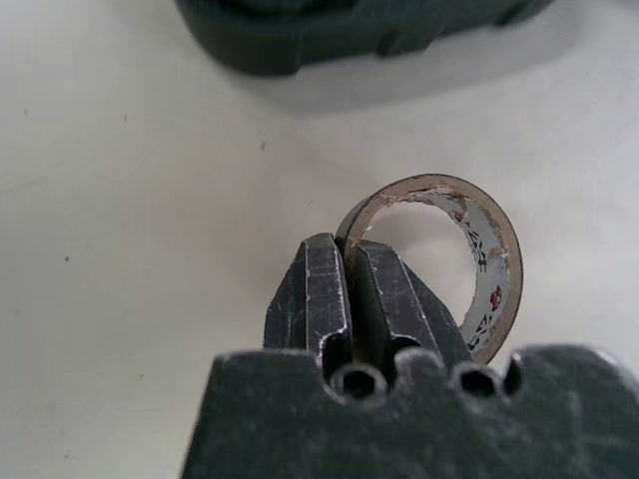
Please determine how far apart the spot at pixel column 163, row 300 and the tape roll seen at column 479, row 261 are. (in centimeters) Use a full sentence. The segment joining the spot at pixel column 163, row 300 and the tape roll seen at column 479, row 261 has a length of 9.7 cm.
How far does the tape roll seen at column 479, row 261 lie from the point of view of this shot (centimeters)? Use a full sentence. The camera sees the tape roll seen at column 479, row 261 at a depth of 11.7 cm.
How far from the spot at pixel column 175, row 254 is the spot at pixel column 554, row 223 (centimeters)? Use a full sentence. A string stretched from the spot at pixel column 554, row 223 to the spot at pixel column 175, row 254 would measure 12.4 cm.
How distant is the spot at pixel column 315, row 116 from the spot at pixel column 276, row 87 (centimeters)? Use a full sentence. The segment joining the spot at pixel column 276, row 87 and the spot at pixel column 315, row 116 has a length of 1.6 cm.
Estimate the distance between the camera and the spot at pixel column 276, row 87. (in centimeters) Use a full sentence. The depth at the spot at pixel column 276, row 87 is 12.8 cm.
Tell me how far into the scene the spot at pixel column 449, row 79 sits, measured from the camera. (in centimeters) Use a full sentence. From where the picture was taken, the spot at pixel column 449, row 79 is about 13.4 cm away.
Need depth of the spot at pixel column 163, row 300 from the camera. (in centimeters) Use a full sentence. Relative to the camera, the spot at pixel column 163, row 300 sits at a depth of 12.2 cm.
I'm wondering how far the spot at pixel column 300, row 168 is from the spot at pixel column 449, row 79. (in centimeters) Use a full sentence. The 3D distance between the spot at pixel column 449, row 79 and the spot at pixel column 300, row 168 comes to 6.0 cm.
